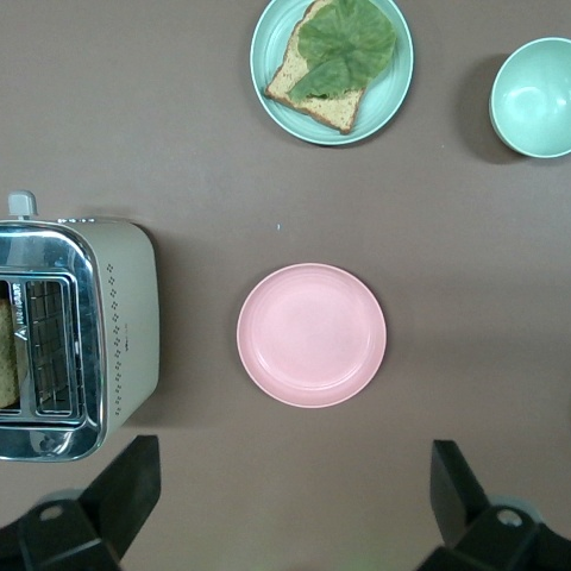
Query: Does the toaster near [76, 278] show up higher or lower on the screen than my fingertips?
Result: higher
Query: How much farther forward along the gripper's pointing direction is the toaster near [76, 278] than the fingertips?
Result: 28.5 cm
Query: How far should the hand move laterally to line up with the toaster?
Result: 23.1 cm left
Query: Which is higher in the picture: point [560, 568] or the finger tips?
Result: the finger tips
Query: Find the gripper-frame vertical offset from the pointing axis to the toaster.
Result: 4.9 cm up
